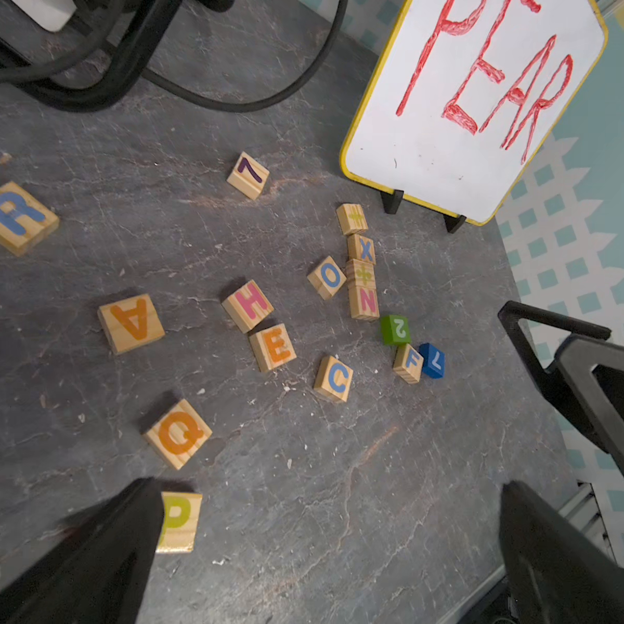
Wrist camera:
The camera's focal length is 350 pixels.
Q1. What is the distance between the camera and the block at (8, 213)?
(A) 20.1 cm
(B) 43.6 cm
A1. (A)

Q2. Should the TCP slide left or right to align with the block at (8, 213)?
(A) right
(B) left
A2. (B)

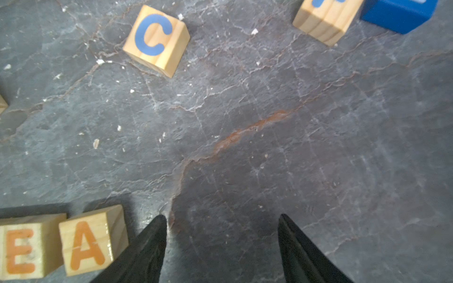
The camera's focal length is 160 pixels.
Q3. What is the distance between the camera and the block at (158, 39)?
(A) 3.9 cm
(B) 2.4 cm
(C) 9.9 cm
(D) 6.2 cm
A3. (C)

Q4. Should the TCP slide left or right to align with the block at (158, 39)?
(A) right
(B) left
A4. (B)

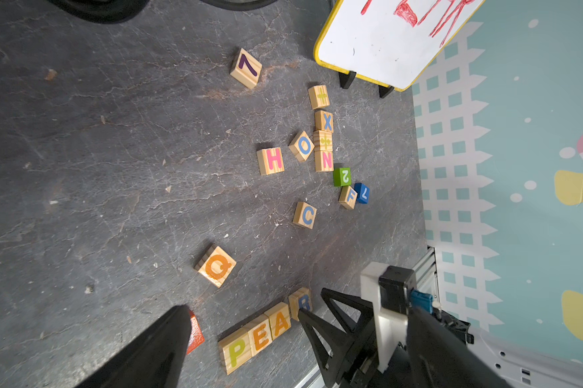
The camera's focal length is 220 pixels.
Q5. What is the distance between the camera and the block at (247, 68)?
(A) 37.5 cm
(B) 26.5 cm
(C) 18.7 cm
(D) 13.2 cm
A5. (B)

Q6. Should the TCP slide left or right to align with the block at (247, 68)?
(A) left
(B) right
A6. (A)

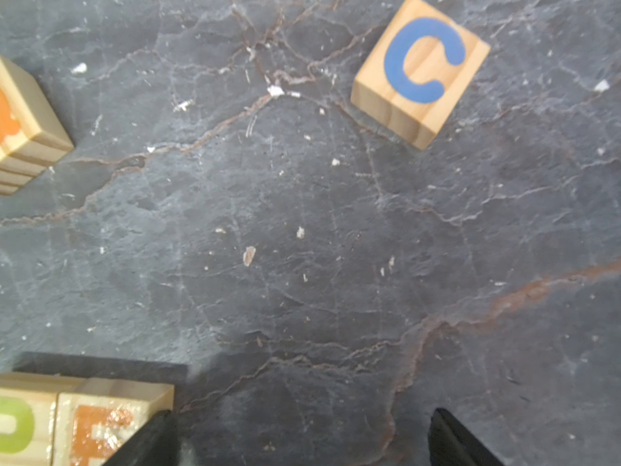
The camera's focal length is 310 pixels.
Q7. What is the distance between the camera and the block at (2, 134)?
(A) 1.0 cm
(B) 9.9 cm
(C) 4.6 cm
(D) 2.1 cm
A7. (B)

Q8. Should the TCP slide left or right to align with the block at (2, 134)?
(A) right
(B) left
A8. (B)

